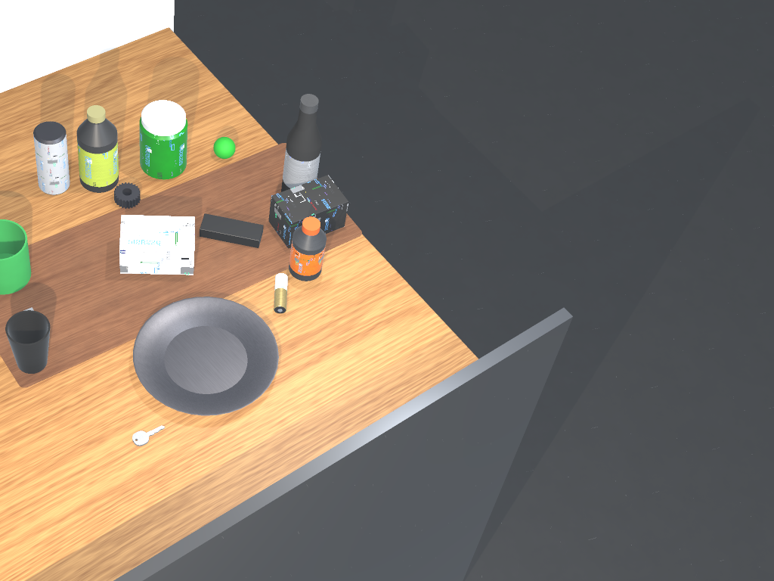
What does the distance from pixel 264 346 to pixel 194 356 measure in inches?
4.43

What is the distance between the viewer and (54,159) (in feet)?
7.257

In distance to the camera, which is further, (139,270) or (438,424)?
(139,270)

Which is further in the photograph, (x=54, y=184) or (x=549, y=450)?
(x=549, y=450)

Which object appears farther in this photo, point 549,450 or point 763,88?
point 763,88

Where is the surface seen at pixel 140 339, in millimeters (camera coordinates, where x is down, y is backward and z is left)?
(78, -2106, 393)

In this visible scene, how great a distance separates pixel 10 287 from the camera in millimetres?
2134

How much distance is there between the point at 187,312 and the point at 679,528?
1269mm

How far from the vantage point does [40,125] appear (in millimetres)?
2200

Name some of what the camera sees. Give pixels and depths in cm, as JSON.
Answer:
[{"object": "jar", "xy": [163, 139], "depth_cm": 225.7}, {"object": "key", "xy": [144, 436], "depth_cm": 201.6}]

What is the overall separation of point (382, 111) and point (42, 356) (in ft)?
5.427

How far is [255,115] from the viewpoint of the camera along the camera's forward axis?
3422mm

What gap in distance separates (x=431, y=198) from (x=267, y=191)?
1025 mm

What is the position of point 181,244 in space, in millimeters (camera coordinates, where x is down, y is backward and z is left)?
(-75, -2175, 338)

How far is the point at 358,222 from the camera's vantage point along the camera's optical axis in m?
3.248

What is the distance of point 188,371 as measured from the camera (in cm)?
209.8

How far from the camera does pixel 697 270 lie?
10.842 feet

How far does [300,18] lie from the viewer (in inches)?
144.68
